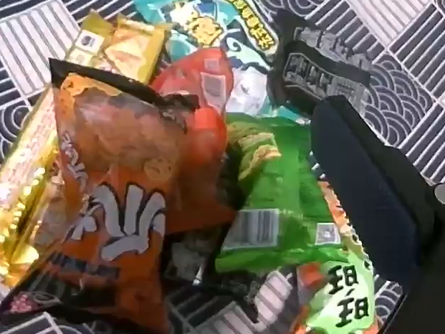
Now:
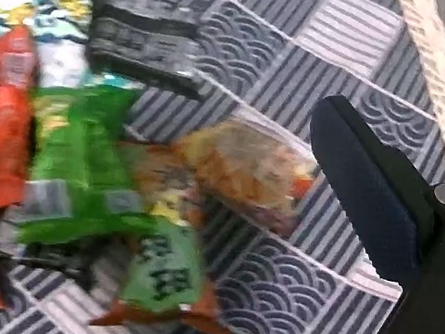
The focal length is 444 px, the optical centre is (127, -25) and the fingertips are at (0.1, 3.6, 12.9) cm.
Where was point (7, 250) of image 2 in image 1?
[185, 275]
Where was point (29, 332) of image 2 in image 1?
out of view
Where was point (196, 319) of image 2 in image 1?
out of view
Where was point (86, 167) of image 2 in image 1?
[298, 199]
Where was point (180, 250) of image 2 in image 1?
[363, 281]
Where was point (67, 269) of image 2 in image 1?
[243, 297]
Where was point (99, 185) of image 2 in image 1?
[309, 217]
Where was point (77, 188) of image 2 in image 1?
[289, 218]
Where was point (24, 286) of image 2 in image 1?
[179, 311]
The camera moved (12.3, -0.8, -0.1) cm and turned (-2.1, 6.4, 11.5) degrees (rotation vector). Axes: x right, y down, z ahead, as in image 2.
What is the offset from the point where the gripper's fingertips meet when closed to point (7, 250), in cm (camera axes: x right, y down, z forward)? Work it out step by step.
Match in image 1: (185, 275)
Lens distortion: too large to triangulate
Depth by eye ≈ 23.8 cm
Right of the camera ≈ -7.7 cm
Down from the camera ≈ 17.7 cm
From the fingertips = (right, down, depth) − fingertips = (-7.7, 17.7, 23.8) − (0.1, 3.6, 12.9) = (-7.8, 14.1, 10.9) cm
Between the fingers? no
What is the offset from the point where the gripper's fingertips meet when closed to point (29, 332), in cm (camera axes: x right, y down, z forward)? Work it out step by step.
Match in image 1: out of view, so can't triangulate
Depth by eye ≈ 21.5 cm
Right of the camera ≈ -6.4 cm
Down from the camera ≈ 23.5 cm
From the fingertips = (right, down, depth) − fingertips = (-6.4, 23.5, 21.5) − (0.1, 3.6, 12.9) = (-6.5, 19.9, 8.6) cm
Between the fingers? no
